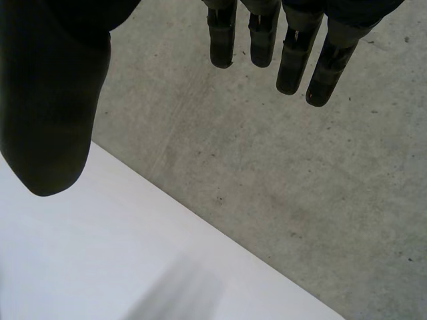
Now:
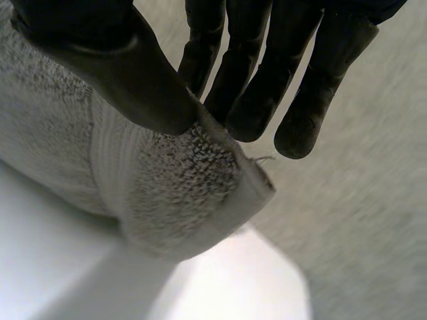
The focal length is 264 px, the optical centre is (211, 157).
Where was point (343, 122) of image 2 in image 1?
[369, 163]
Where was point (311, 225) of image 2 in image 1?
[353, 272]
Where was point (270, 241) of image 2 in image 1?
[312, 293]
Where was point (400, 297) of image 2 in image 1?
out of view
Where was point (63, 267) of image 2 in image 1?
out of view
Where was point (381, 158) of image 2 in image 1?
[417, 195]
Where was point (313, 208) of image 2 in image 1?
[352, 254]
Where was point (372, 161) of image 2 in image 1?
[408, 199]
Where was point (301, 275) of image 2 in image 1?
out of view
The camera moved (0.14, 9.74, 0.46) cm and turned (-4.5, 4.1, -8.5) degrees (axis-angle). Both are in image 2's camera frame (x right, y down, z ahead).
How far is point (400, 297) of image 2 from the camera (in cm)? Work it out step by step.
In image 1: out of view, so can't triangulate
Depth ≈ 63.2 cm
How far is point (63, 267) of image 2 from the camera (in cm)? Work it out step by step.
In image 1: out of view, so can't triangulate
Depth ≈ 30.0 cm
